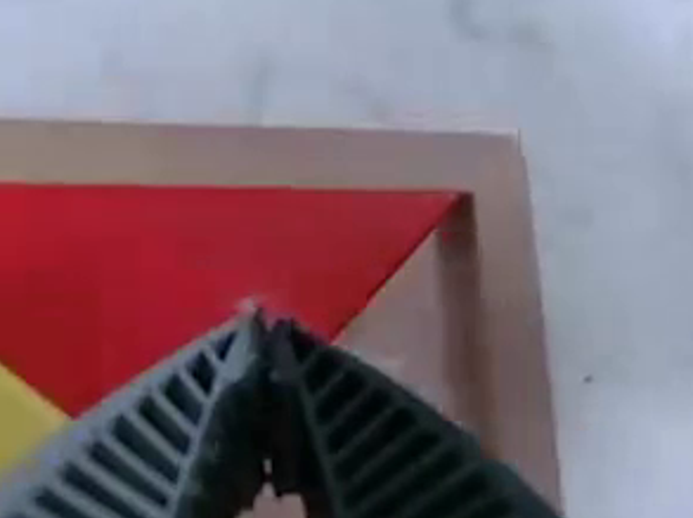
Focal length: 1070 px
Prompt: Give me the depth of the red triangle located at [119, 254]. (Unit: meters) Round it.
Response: 0.15

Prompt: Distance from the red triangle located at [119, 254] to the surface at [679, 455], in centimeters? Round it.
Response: 9

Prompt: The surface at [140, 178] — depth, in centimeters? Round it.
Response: 16

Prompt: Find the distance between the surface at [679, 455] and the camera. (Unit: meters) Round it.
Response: 0.18

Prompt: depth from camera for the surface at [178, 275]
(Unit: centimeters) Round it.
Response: 15

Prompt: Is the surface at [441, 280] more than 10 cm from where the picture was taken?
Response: Yes

